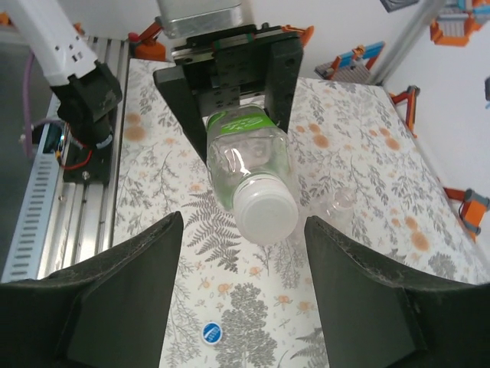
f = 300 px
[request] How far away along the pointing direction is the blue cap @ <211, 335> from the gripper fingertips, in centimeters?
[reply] That'd be 2.3 cm.
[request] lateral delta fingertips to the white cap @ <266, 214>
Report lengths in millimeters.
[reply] Maybe 12 mm right.
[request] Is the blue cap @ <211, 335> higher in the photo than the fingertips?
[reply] No.
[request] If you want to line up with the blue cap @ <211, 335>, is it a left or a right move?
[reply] Left, I think.
